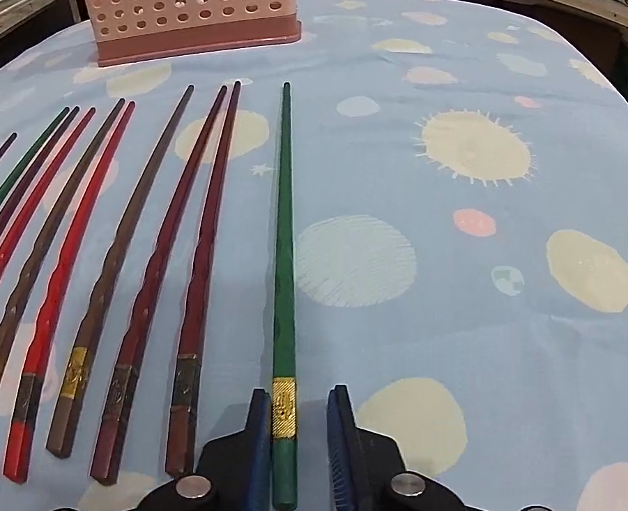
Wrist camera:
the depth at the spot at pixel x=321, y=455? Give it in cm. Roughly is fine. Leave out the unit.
12
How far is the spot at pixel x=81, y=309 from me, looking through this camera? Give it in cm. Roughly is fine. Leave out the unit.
15
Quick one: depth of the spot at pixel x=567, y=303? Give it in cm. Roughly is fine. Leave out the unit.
15
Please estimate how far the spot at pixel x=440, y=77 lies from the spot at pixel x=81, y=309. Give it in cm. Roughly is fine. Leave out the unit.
26
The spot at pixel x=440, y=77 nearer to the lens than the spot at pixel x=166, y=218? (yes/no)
no
